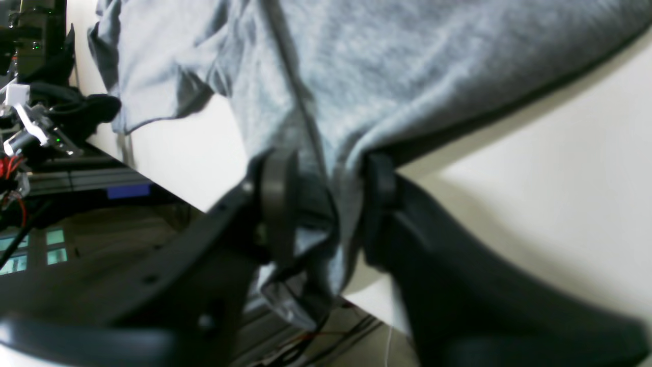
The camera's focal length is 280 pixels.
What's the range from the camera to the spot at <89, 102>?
Approx. 312mm.
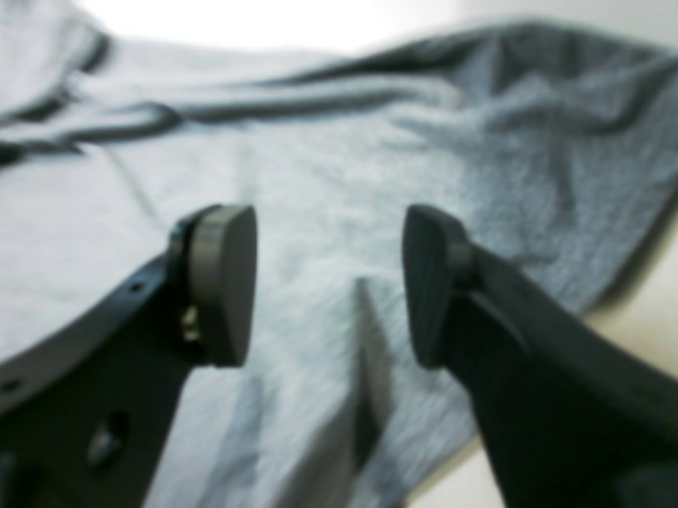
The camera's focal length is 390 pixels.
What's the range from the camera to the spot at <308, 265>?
Approx. 214mm.
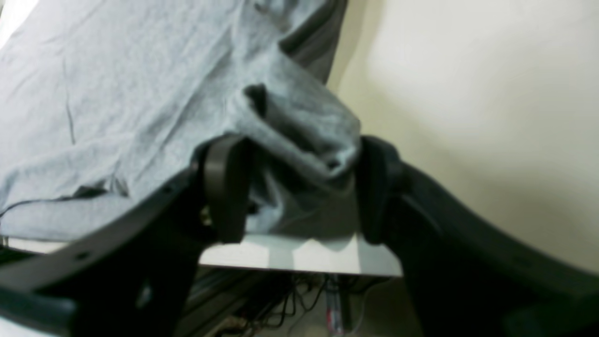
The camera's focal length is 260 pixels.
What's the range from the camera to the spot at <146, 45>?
Approx. 228mm.
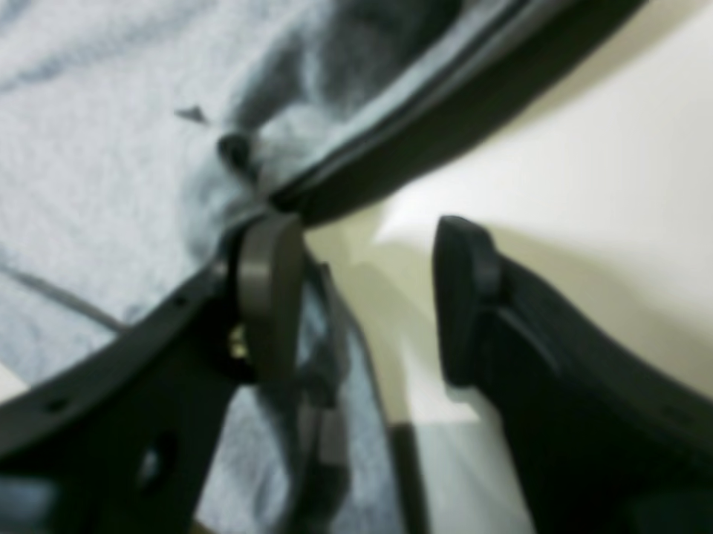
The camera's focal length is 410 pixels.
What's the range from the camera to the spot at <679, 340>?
Approx. 93mm.
